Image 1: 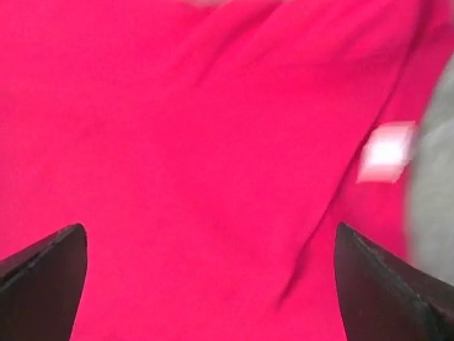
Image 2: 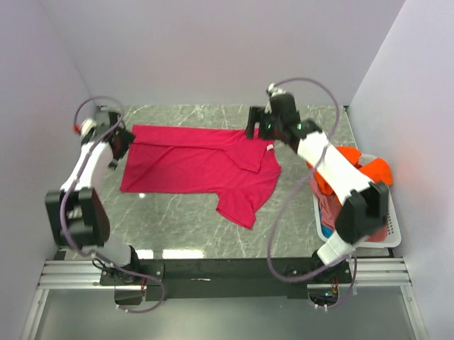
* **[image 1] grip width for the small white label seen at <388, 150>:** 3.3 centimetres
